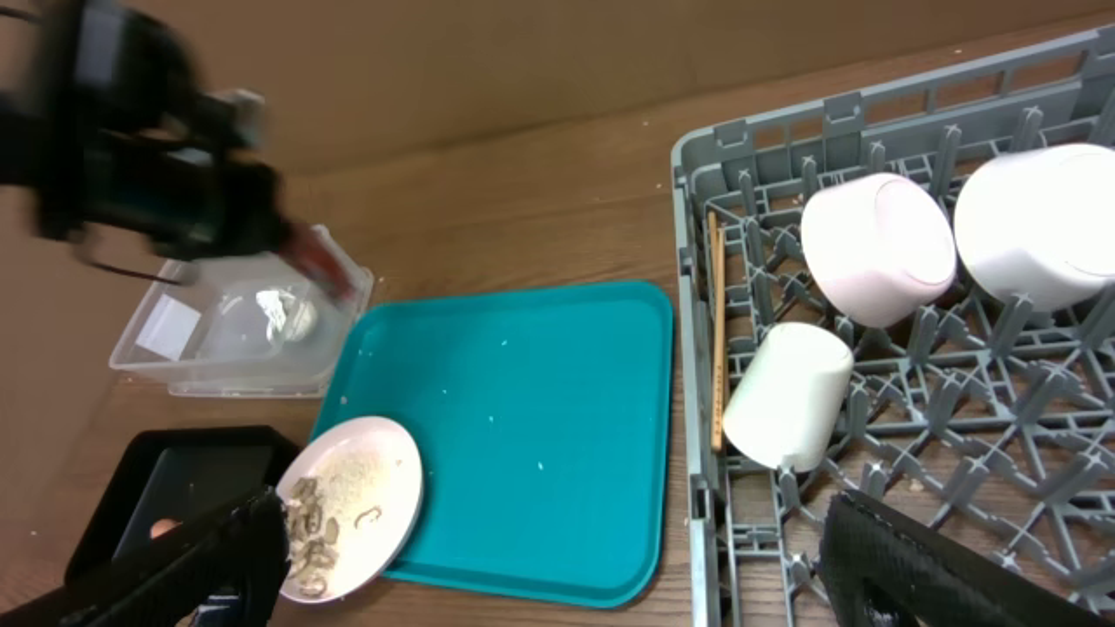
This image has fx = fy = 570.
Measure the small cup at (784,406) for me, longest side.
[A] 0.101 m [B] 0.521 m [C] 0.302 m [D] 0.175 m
[A] 0.101 m
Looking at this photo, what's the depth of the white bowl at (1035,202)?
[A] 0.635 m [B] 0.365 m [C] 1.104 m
[B] 0.365 m
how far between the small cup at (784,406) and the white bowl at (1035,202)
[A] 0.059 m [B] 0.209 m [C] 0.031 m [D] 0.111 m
[B] 0.209 m
